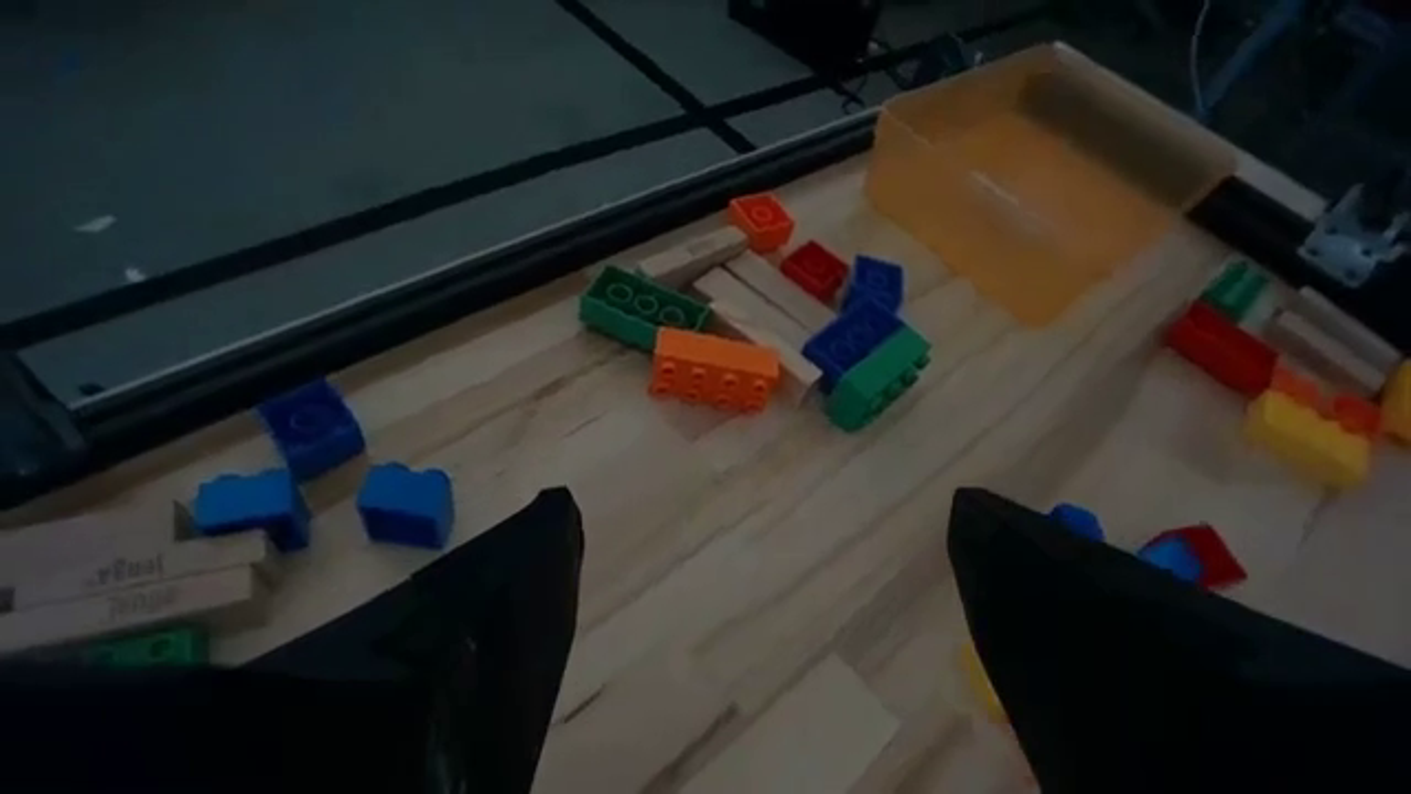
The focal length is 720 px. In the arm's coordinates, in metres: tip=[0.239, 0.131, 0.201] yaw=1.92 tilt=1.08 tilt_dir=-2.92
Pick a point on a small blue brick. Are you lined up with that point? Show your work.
Small blue brick: pixel (404, 497)
Where the gripper would land if it went straight down: below the picture
Gap right in the picture ≈ -0.098 m
Gap up in the picture ≈ 0.100 m
Picture right, in the arm's axes = (cos(yaw), sin(yaw)) = (cos(1.92), sin(1.92)) = (-0.342, 0.940)
Picture up, in the arm's axes = (-sin(yaw), cos(yaw)) = (-0.940, -0.342)
Move = gap right · picture right + gap up · picture up = -0.098 · (-0.342, 0.940) + 0.100 · (-0.940, -0.342) = (-0.060, -0.126) m
New position = tip + move = (0.239, 0.131) + (-0.060, -0.126) = (0.179, 0.005) m
Length of the move = √((-0.060)² + (-0.126)²) = 0.140 m
Lined up (within 0.02 m)? 0.140 ≥ 0.02, so no
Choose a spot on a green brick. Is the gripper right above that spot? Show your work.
Green brick: pixel (629, 305)
Where the gripper would land if it went straight down: below the picture
Gap right in the picture ≈ -0.017 m
Gap up in the picture ≈ 0.238 m
Picture right, in the arm's axes = (cos(yaw), sin(yaw)) = (cos(1.92), sin(1.92)) = (-0.342, 0.940)
Picture up, in the arm's axes = (-sin(yaw), cos(yaw)) = (-0.940, -0.342)
Move = gap right · picture right + gap up · picture up = -0.017 · (-0.342, 0.940) + 0.238 · (-0.940, -0.342) = (-0.218, -0.097) m
New position = tip + move = (0.239, 0.131) + (-0.218, -0.097) = (0.021, 0.034) m
Length of the move = √((-0.218)² + (-0.097)²) = 0.239 m
Lined up (within 0.02 m)? 0.239 ≥ 0.02, so no
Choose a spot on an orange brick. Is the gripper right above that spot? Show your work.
Orange brick: pixel (713, 371)
Where the gripper would land if it went straight down: below the picture
Gap right in the picture ≈ 0.029 m
Gap up in the picture ≈ 0.193 m
Picture right, in the arm's axes = (cos(yaw), sin(yaw)) = (cos(1.92), sin(1.92)) = (-0.342, 0.940)
Picture up, in the arm's axes = (-sin(yaw), cos(yaw)) = (-0.940, -0.342)
Move = gap right · picture right + gap up · picture up = 0.029 · (-0.342, 0.940) + 0.193 · (-0.940, -0.342) = (-0.191, -0.039) m
New position = tip + move = (0.239, 0.131) + (-0.191, -0.039) = (0.048, 0.092) m
Length of the move = √((-0.191)² + (-0.039)²) = 0.195 m
Lined up (within 0.02 m)? 0.195 ≥ 0.02, so no
